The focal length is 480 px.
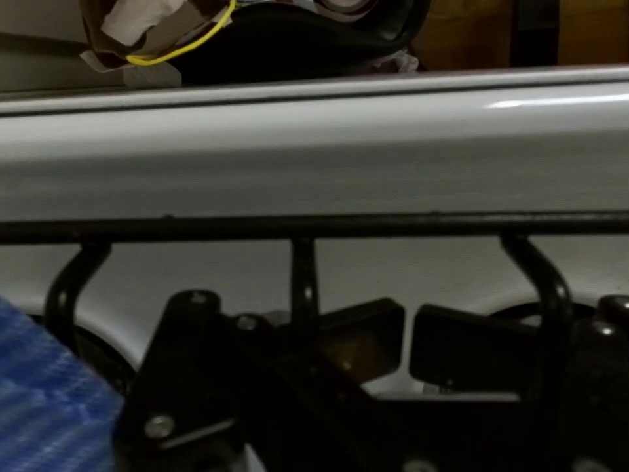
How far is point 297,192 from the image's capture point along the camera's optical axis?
0.580 ft

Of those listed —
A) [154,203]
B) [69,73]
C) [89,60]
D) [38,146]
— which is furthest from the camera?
[69,73]

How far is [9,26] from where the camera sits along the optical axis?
0.565m

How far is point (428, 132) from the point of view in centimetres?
15.8

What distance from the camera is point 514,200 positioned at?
0.180 metres

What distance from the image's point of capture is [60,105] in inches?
6.81

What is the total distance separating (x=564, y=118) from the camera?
0.156 metres

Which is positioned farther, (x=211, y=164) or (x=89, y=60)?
(x=89, y=60)

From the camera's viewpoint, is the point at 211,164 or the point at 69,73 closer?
the point at 211,164

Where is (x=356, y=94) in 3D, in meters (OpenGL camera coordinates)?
(0.014, 0.049, -0.168)

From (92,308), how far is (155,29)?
0.938 feet

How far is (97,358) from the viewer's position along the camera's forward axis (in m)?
0.215

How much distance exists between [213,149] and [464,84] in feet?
0.293

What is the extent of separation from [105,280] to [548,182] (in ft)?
0.580

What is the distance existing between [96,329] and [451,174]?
0.163 meters

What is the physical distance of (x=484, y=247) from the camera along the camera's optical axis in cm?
18.8

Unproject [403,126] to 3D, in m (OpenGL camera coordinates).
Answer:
(0.029, 0.036, -0.158)

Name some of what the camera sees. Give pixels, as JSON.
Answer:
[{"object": "black grate", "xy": [306, 227]}]
